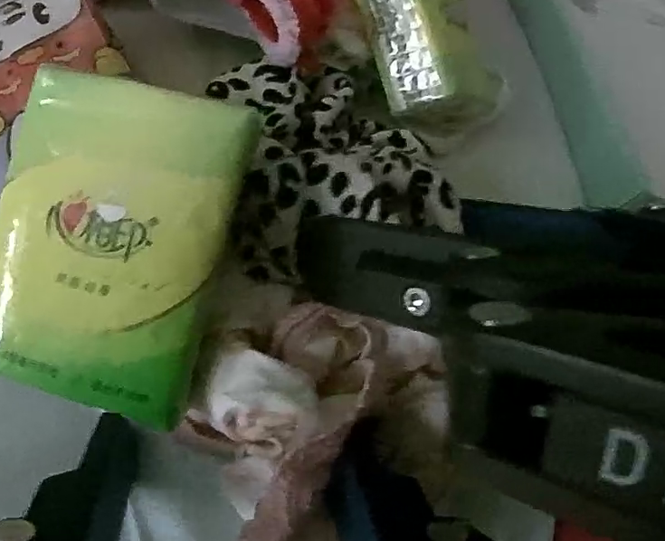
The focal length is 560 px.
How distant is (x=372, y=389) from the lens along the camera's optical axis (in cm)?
10.9

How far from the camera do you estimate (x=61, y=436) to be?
106mm

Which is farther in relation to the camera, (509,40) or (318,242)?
(509,40)

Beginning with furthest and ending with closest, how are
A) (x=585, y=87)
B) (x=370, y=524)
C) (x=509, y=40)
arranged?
(x=509, y=40)
(x=585, y=87)
(x=370, y=524)

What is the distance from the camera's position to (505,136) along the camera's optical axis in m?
0.201

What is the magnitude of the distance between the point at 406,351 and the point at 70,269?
6.8 centimetres

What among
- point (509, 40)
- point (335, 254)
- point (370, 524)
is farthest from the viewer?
point (509, 40)

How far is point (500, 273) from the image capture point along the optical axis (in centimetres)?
7.8

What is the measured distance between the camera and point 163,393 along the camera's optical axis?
9.5cm

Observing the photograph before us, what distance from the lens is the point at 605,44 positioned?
27.3 cm

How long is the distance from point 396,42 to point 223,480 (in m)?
0.125

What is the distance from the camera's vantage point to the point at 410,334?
4.51 inches

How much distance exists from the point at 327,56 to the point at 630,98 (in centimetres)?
19.6

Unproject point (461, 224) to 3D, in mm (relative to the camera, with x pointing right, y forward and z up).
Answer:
(32, 136, 11)

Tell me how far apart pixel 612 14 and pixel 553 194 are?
0.640 ft

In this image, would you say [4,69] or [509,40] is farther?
[509,40]

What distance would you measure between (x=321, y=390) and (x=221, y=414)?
2.0cm

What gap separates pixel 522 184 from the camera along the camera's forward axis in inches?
7.60

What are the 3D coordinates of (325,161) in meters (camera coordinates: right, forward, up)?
(-0.001, 0.119, 0.023)

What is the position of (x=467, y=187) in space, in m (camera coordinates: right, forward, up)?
(0.045, 0.181, 0.027)

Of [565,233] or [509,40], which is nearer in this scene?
[565,233]

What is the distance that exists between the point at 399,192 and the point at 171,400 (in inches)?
2.60

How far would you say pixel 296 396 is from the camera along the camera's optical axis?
0.101 meters
